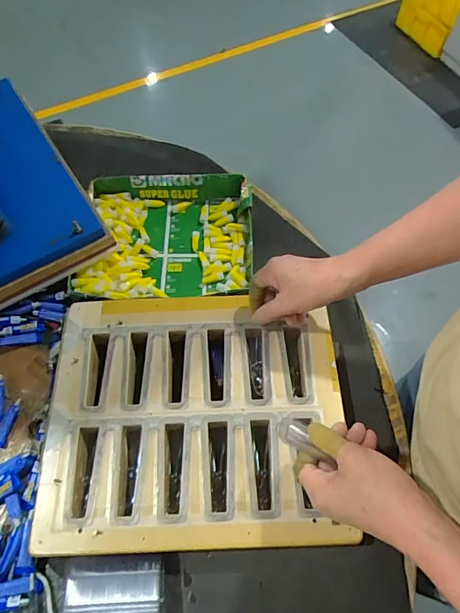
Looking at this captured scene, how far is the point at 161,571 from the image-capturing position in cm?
42.7

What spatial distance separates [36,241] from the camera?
551 mm

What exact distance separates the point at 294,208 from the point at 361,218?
13.86 inches

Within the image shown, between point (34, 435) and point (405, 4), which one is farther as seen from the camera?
point (405, 4)

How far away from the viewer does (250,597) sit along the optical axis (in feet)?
1.394

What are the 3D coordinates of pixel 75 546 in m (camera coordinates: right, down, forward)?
(-0.155, 0.241, 0.412)

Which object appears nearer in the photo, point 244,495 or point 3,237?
point 244,495

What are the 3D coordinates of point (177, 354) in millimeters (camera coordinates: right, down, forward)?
(-70, 64, 553)

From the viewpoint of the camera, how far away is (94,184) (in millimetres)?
658

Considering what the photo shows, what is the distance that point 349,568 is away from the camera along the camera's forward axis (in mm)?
428

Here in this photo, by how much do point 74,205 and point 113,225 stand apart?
7.2cm

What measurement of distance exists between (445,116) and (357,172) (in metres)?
0.421

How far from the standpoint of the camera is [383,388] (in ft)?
1.739

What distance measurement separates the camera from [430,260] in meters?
0.414

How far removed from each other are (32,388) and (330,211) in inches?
75.20

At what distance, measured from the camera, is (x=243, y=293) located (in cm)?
55.7

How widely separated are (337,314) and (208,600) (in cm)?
37.2

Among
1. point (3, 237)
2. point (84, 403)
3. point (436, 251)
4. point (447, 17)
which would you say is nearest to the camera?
point (436, 251)

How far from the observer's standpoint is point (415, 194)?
6.679ft

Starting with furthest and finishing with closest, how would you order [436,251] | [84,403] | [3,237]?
[3,237]
[84,403]
[436,251]

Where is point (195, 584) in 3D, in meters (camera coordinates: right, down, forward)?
(-0.037, 0.292, 0.431)

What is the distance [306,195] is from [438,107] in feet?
2.232

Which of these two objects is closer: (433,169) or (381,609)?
(381,609)
